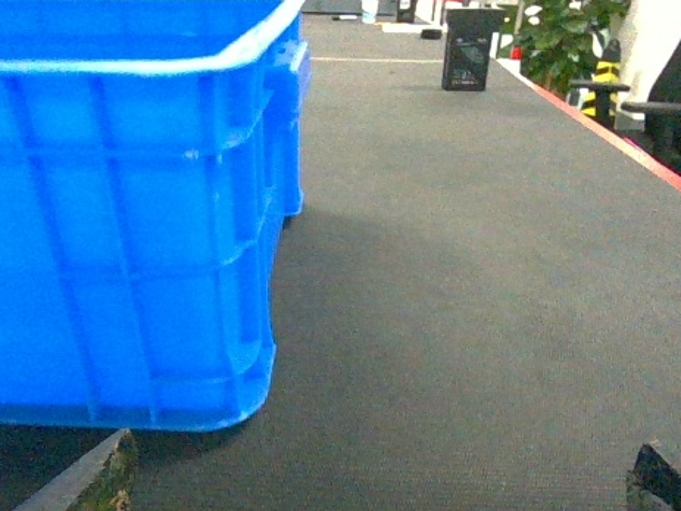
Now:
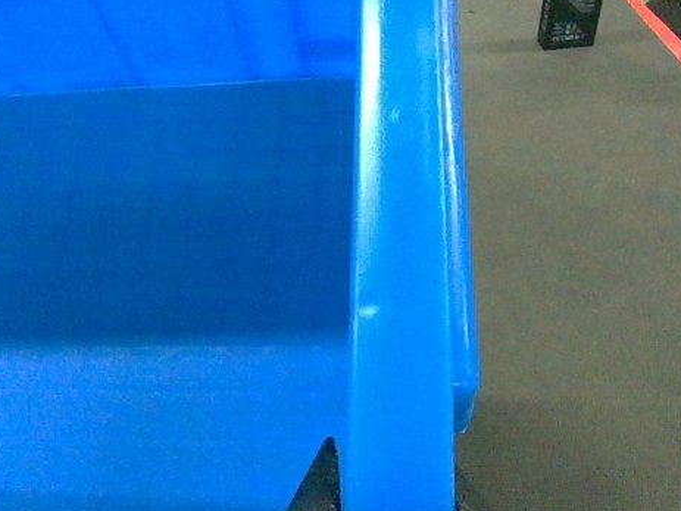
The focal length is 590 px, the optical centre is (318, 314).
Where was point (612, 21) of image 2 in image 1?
[499, 81]
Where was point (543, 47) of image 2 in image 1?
[445, 89]
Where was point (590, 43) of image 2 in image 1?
[482, 89]
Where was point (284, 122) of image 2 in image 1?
out of view
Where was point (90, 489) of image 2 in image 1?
hidden
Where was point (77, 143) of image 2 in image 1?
out of view
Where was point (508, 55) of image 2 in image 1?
[414, 89]
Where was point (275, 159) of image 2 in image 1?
out of view
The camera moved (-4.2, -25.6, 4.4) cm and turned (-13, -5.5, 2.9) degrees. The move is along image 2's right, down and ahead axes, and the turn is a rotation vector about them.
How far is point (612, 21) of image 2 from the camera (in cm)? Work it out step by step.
Same point in image 1: (499, 81)
Lens distortion: small
Corrected for the turn = (499, 81) rotated by (13, 5.5, -2.9) degrees = (575, -118)
Parallax in y = -118 − 21 = -139 px
Pixels from centre = -118 − 314 = -432 px
Depth = (focal length × move down − pixels from centre × move ahead) ÷ parallax = (590 × (-25.6) − (-432) × 4.4) ÷ (-139) = (-15104 − (-1900.8)) ÷ (-139) = -13203.2 ÷ (-139) = 95.0 cm
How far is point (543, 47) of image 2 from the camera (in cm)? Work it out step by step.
Same point in image 1: (445, 89)
Lens distortion: small
Corrected for the turn = (445, 89) rotated by (13, 5.5, -2.9) degrees = (509, -100)
Parallax in y = -100 − 47 = -147 px
Pixels from centre = -100 − 314 = -414 px
Depth = (focal length × move down − pixels from centre × move ahead) ÷ parallax = (590 × (-25.6) − (-414) × 4.4) ÷ (-147) = (-15104 − (-1821.6)) ÷ (-147) = -13282.4 ÷ (-147) = 90.4 cm
